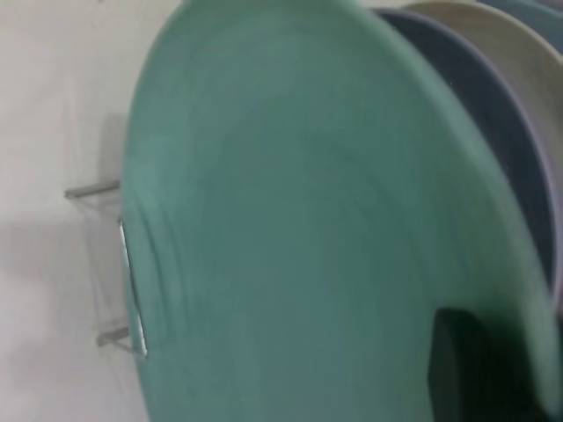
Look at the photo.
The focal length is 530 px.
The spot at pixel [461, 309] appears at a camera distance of 5.0 inches.
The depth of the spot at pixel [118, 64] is 12.6 inches.
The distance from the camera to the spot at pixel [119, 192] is 12.6 inches.
